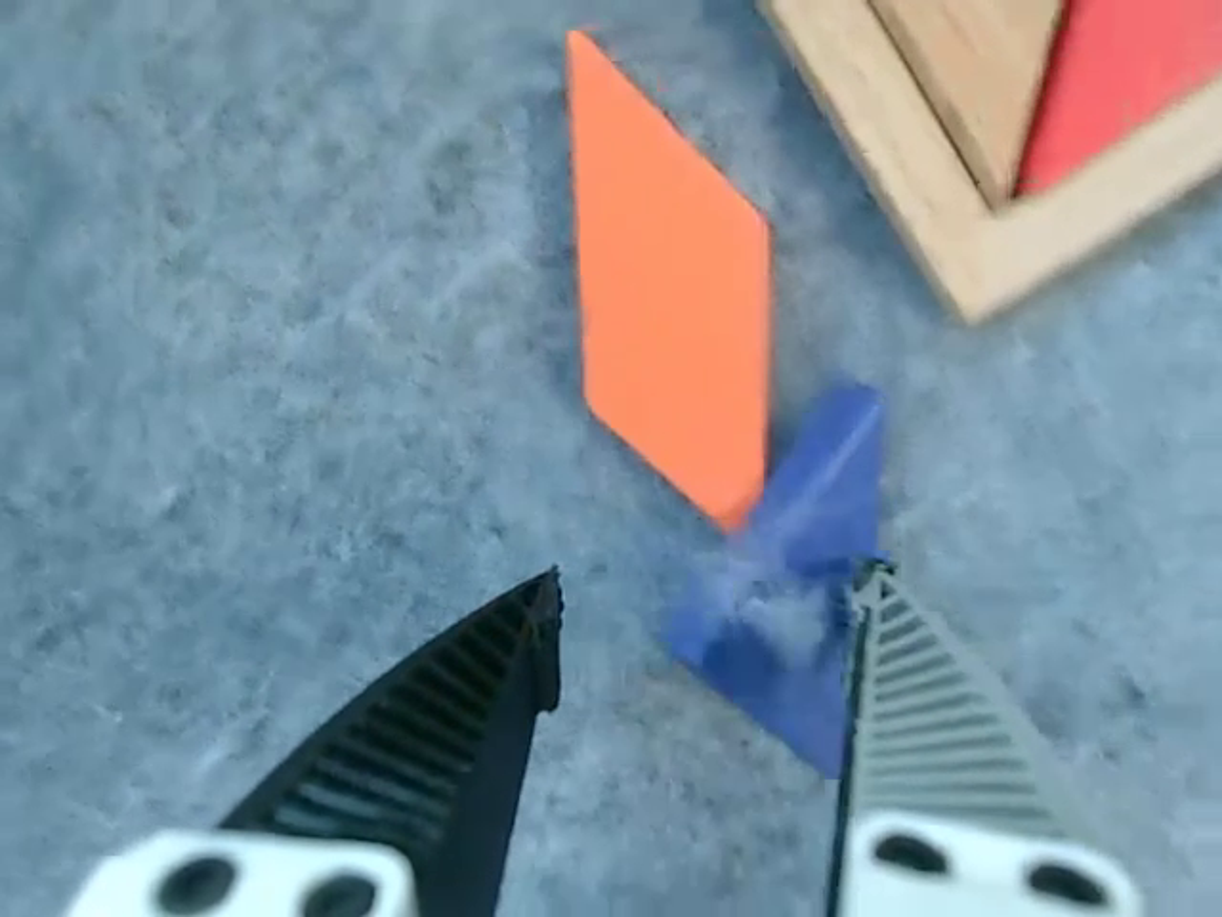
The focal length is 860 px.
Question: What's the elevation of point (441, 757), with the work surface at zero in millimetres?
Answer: 50 mm

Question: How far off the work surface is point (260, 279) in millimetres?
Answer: 0 mm

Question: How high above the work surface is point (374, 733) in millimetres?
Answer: 49 mm

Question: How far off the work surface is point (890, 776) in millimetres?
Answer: 52 mm

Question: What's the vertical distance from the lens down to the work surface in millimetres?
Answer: 125 mm

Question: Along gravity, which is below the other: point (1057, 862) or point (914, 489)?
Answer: point (914, 489)

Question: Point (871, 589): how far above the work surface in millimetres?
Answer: 19 mm

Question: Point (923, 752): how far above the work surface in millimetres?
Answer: 49 mm

